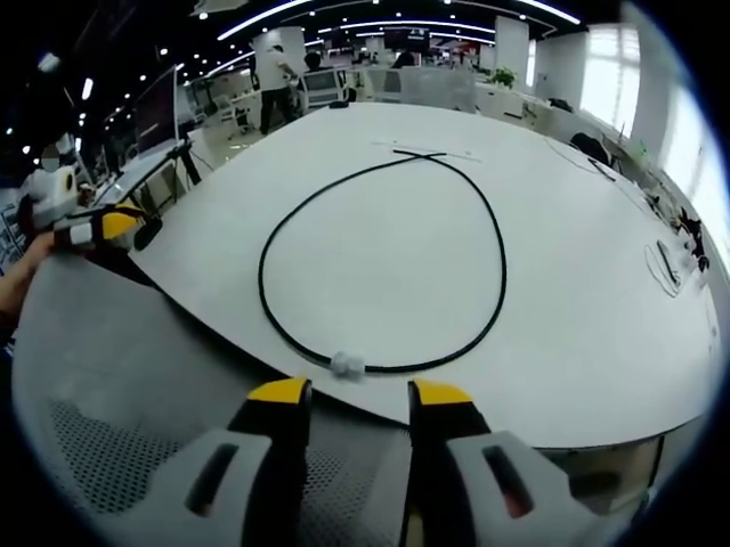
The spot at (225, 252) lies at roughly 34.3 centimeters from the camera.
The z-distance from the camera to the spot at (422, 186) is 41.4 centimeters.
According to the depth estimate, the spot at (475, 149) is 53.4 centimeters from the camera.
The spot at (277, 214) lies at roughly 39.1 centimeters from the camera.
